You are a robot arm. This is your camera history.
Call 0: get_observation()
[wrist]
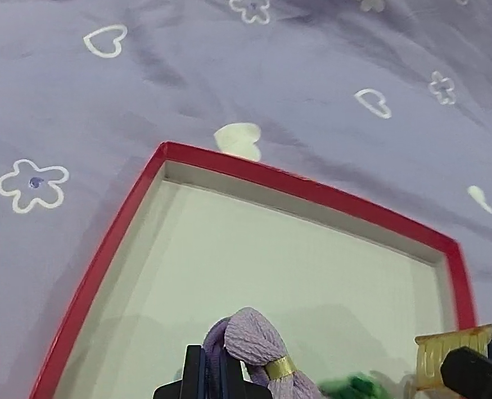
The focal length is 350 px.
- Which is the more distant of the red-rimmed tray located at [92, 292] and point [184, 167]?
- Point [184, 167]
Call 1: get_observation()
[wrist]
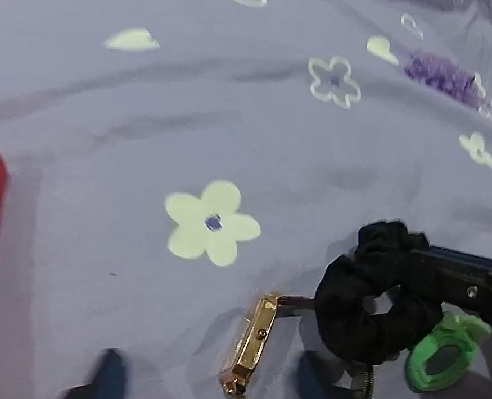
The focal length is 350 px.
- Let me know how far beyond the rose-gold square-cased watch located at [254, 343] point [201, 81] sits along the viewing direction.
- About 97 mm
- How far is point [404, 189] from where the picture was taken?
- About 197 mm
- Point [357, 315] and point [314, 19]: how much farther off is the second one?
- About 187 mm
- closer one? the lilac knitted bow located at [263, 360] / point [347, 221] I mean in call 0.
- The lilac knitted bow located at [263, 360]
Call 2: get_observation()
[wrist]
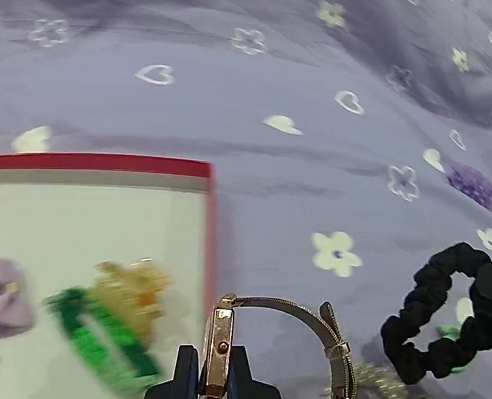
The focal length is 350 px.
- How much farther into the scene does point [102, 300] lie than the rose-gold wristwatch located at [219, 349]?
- About 61 mm
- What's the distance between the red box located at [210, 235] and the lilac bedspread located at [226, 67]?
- About 244 mm
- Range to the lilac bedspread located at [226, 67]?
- About 390 mm
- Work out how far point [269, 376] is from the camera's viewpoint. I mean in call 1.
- About 121 mm
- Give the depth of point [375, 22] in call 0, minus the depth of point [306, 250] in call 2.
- 78 mm
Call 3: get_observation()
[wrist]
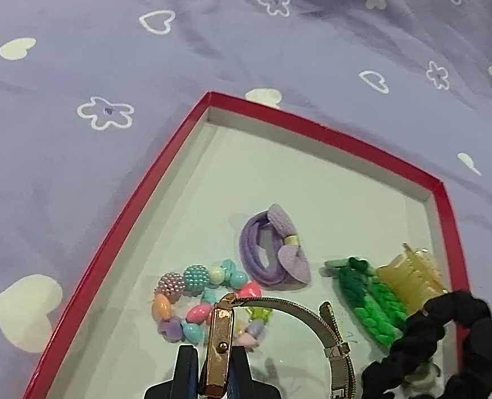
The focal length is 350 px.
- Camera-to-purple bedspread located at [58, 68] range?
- About 255 mm
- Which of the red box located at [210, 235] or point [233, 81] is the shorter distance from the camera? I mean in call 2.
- The red box located at [210, 235]
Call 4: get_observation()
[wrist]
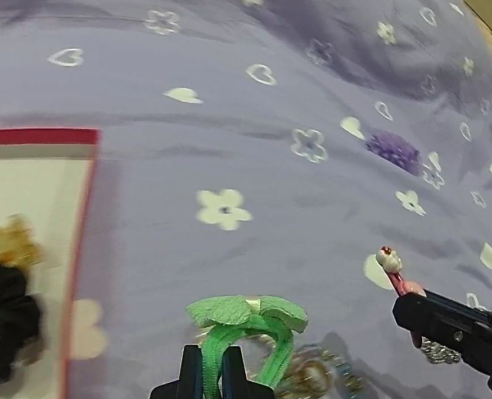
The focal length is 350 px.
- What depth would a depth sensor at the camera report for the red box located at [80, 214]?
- About 198 mm
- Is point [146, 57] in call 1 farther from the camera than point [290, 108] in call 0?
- No
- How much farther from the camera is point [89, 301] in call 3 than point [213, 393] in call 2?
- 40 mm
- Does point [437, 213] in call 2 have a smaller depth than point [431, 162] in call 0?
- No
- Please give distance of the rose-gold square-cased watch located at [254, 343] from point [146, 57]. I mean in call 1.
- About 190 mm
